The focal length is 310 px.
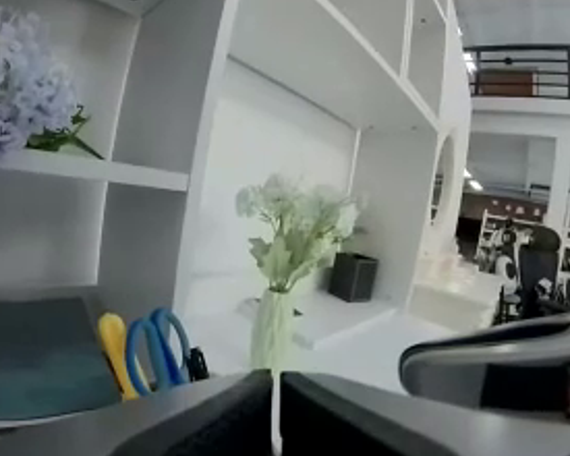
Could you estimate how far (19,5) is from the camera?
0.272m

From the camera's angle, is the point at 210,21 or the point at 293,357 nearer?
the point at 210,21

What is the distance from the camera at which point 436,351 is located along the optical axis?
13.4 cm

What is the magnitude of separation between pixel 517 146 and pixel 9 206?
5268 mm

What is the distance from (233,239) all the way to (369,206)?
45.7 cm

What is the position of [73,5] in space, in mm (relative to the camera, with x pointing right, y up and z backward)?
(-292, 308, -323)

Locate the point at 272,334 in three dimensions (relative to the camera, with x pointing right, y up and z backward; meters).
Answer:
(-0.016, -0.145, -0.412)

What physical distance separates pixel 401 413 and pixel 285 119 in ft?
2.252

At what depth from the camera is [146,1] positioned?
34.1 cm

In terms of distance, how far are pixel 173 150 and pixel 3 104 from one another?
165 millimetres

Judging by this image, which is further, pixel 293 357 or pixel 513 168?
pixel 513 168

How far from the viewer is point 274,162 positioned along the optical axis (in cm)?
69.2

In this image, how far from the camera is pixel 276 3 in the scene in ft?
1.153

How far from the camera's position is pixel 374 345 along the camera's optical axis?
0.610 metres

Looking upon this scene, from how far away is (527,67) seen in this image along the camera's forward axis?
3434mm

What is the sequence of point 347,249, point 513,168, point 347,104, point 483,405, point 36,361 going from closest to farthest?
1. point 483,405
2. point 36,361
3. point 347,104
4. point 347,249
5. point 513,168

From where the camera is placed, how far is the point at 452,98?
171.2cm
